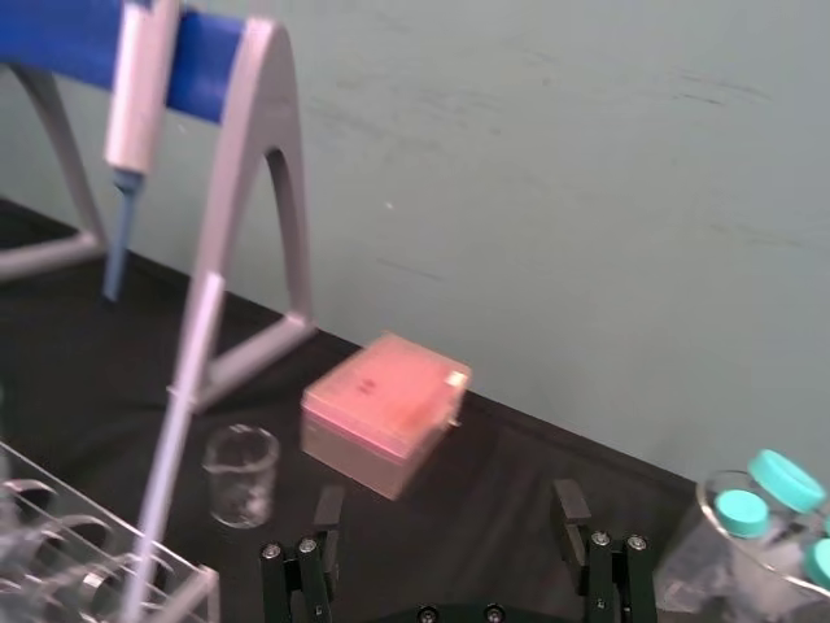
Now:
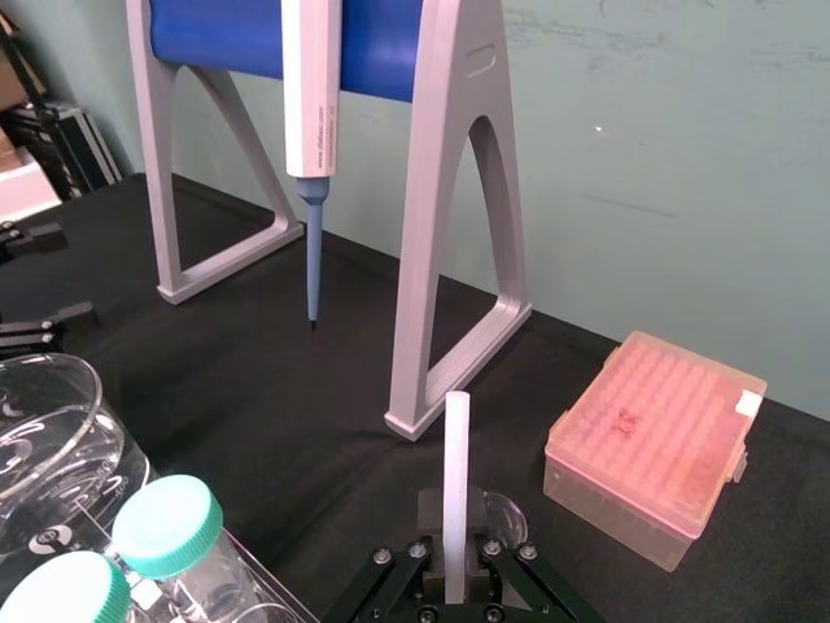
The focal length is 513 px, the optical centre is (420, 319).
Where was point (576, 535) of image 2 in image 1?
[325, 479]
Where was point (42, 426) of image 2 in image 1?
out of view
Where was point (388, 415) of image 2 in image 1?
[170, 389]
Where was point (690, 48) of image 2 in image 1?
[453, 156]
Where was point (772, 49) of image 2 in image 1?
[503, 167]
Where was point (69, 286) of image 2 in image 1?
out of view
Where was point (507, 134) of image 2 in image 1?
[297, 168]
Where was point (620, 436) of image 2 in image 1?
[362, 395]
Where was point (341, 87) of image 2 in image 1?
[166, 103]
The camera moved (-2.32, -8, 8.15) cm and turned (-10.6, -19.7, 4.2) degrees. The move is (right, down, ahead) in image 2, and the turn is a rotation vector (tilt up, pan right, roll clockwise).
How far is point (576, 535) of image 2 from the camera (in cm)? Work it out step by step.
In image 1: (325, 479)
Lens distortion: small
Corrected for the turn = (325, 479) rotated by (10.6, 19.7, -4.2) degrees = (512, 378)
Parallax in y = 378 − 535 = -157 px
Pixels from centre = 378 − 319 = 59 px
Depth = (focal length × move down − pixels from centre × move ahead) / parallax = (513 × (-8) − 59 × 8.15) / (-157) = (-4104 − 480.85) / (-157) = -4584.85 / (-157) = 29.2 cm
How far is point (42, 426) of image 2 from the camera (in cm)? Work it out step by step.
In image 1: out of view, so can't triangulate
Depth by eye ≈ 26.9 cm
